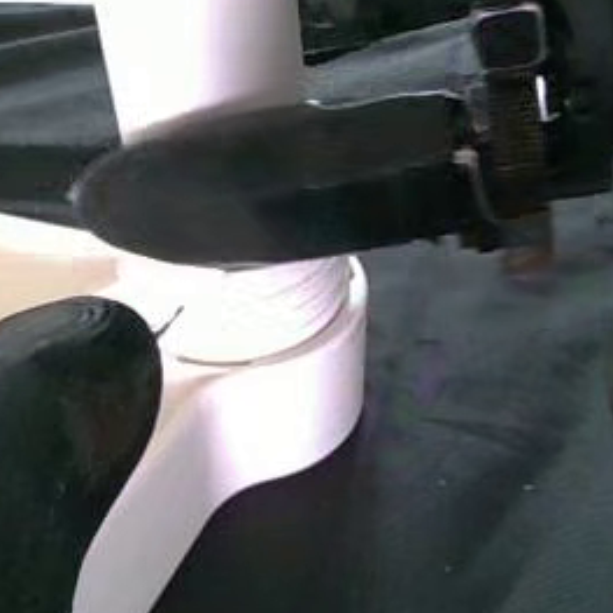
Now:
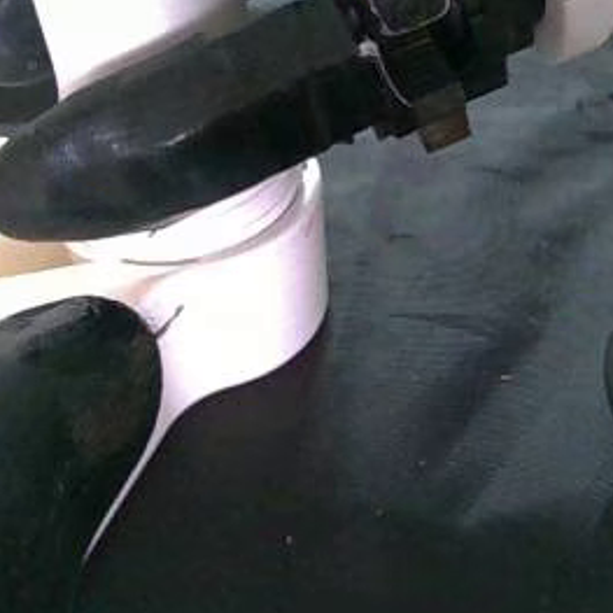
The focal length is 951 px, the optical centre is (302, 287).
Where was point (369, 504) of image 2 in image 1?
[396, 606]
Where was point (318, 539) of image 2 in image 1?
out of view
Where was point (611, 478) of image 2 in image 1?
out of view
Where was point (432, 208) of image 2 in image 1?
[459, 313]
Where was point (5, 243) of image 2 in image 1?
hidden
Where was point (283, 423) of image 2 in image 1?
[314, 519]
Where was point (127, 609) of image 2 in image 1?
out of view
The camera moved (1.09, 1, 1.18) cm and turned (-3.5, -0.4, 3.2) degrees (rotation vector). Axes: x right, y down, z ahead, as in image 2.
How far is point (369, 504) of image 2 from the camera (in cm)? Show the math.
Match in image 1: (396, 606)
Lens distortion: small
Without the rotation = (396, 606) rotated by (3.5, 0.4, -3.2) degrees = (417, 537)
Shift in x = 417 - 369 = 48 px
Pixels from centre = 417 - 302 = 115 px
Depth = (focal length × move right - pixels from centre × move ahead) / shift = (951 × 1.09 - 115 × 1.18) / 48 = (1036.59 - 135.7) / 48 = 900.89 / 48 = 18.8 cm
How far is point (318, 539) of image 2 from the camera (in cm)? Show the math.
Match in image 1: out of view, so can't triangulate
Depth ≈ 18.5 cm
